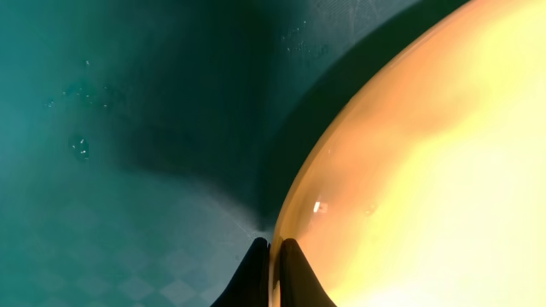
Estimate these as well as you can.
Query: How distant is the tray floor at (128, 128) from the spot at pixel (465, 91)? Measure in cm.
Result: 10.5 centimetres
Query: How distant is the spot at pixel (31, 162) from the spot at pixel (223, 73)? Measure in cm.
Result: 7.3 centimetres
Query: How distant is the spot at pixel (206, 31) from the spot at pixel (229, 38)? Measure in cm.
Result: 0.7 centimetres
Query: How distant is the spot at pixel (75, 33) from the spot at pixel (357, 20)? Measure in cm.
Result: 7.9 centimetres
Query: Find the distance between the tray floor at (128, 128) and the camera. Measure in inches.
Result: 3.5 inches
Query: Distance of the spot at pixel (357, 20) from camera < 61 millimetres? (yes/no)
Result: No
